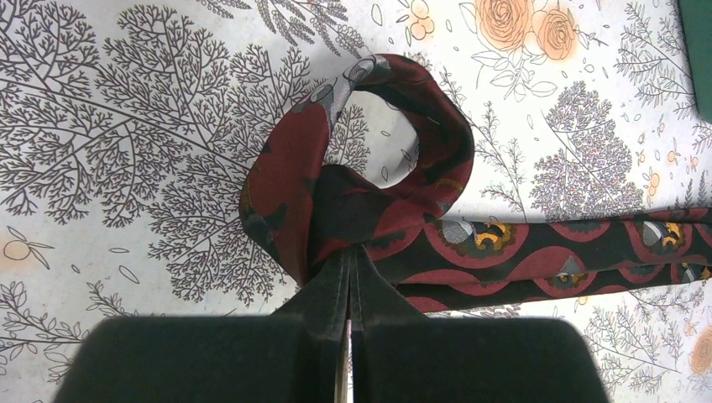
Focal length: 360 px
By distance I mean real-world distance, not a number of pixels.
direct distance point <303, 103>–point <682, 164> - 29.8 cm
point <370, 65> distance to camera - 14.1 cm
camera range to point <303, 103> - 13.5 cm
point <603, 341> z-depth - 26.1 cm
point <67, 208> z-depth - 12.1 cm
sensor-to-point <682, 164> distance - 27.0 cm
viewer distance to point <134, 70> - 12.3 cm
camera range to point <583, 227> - 22.0 cm
